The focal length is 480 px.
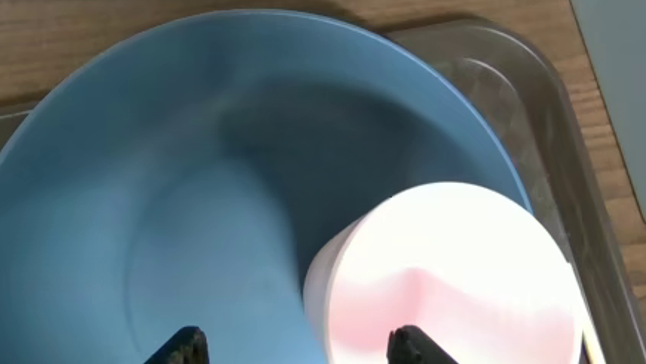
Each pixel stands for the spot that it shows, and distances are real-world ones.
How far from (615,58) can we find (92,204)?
256 mm

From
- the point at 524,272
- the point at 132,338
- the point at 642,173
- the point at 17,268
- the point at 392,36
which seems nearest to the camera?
the point at 524,272

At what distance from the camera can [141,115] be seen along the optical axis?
0.605 feet

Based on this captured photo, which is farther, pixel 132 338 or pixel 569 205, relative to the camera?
pixel 569 205

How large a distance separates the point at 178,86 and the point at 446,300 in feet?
0.408

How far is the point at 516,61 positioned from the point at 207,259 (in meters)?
0.175

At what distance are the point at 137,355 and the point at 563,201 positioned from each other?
208mm

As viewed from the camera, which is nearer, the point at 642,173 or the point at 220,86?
the point at 220,86

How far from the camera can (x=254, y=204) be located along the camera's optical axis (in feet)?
0.695

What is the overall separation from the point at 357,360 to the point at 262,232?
9.3 cm

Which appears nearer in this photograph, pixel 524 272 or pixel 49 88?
pixel 524 272

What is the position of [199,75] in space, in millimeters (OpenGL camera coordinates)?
(-48, 42, -185)

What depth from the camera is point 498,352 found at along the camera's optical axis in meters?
0.139

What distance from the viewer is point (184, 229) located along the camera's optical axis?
0.204 m

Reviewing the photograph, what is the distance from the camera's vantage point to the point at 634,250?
0.831ft

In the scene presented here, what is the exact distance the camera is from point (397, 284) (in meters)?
0.134

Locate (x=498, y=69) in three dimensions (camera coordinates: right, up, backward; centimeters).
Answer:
(8.6, 5.6, -24.1)

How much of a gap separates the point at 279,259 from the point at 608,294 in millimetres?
157

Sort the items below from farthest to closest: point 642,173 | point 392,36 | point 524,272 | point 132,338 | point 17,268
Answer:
point 642,173, point 392,36, point 132,338, point 17,268, point 524,272

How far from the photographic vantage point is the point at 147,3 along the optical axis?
8.61 inches

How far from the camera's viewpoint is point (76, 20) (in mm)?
211

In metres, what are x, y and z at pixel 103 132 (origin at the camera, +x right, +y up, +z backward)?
(-0.083, 0.018, -0.177)

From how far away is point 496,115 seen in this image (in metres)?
0.242
